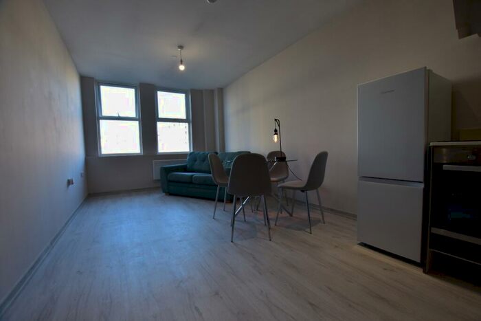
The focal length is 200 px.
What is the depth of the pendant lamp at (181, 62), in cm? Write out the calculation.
Edge pixels: (180, 45), (182, 71)
Real size ≈ 42.1 cm
Size in pixels = √((182 - 180)² + (71 - 45)²) = 26 px
Distance from the camera = focal length × real size / size in pixels = 200 × 42.1 / 26 = 323.8 cm
